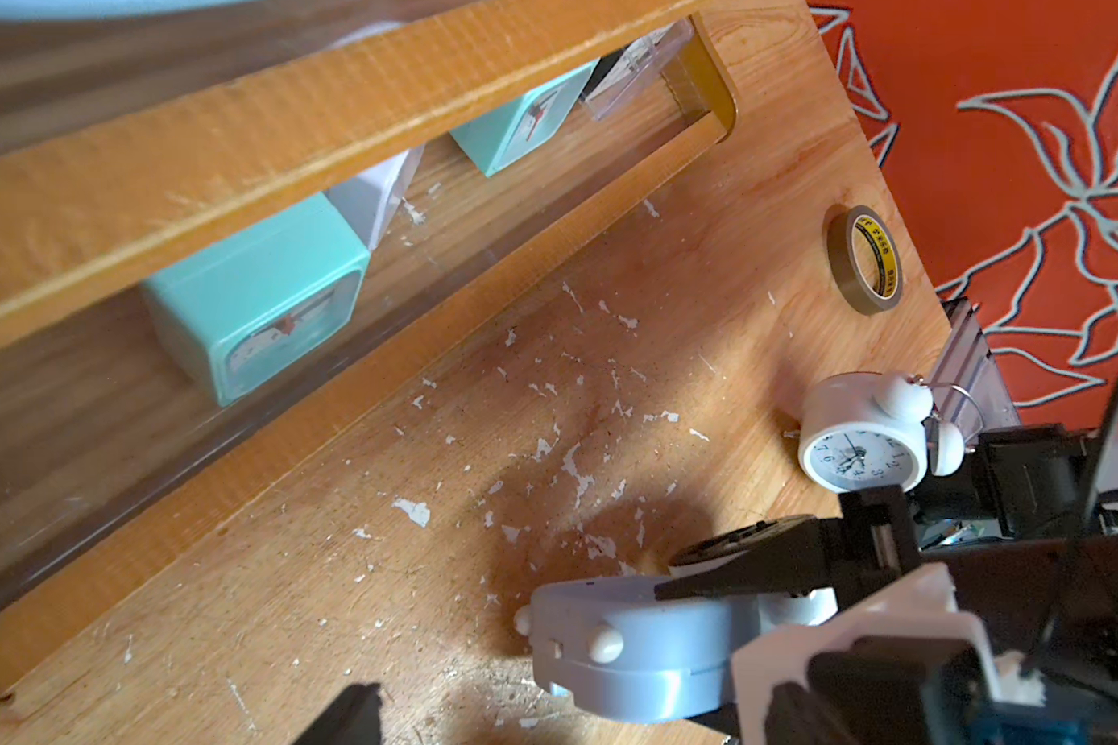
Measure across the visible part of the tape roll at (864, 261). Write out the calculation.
Physical span ≈ 9.5 cm
Opposite edges: (850, 209), (879, 313)
Span in pixels = √((879 - 850)² + (313 - 209)²) = 108 px
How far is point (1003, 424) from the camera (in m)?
0.682
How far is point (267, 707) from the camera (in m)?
0.211
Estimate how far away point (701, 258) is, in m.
0.406
